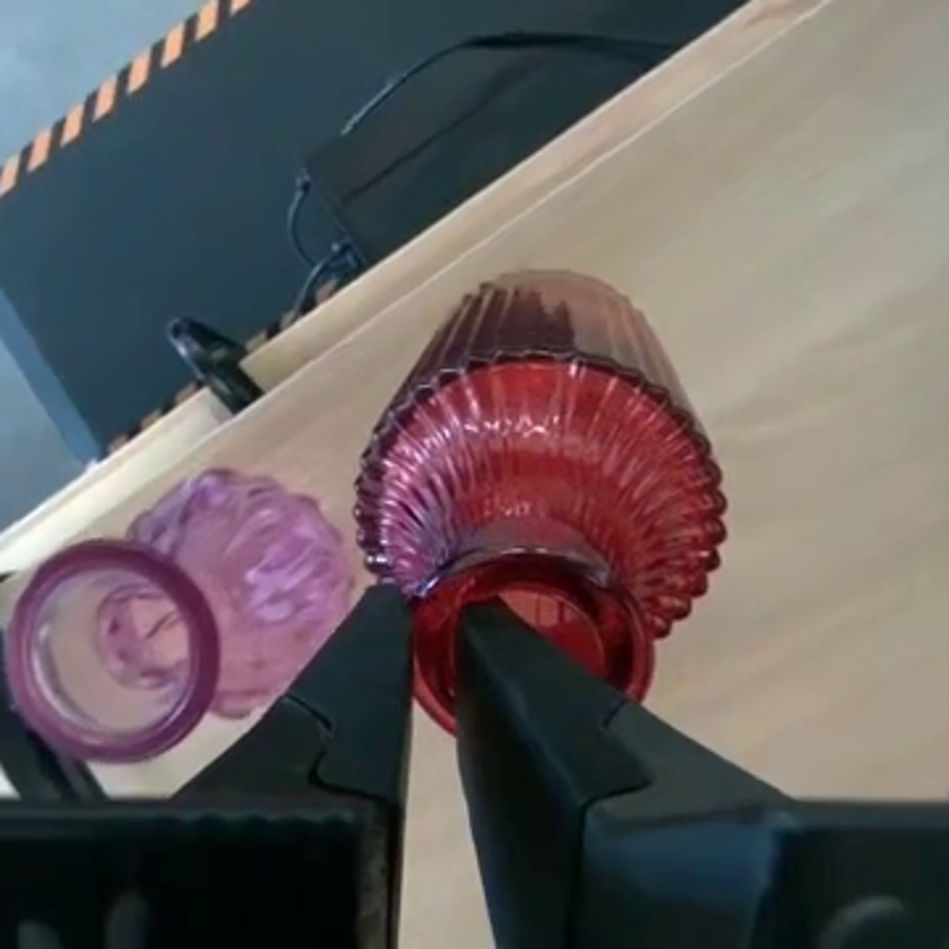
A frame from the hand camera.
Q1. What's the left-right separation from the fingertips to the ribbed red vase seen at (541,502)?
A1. right 1.4 cm

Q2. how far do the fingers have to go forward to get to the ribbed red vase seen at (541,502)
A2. 0.8 cm

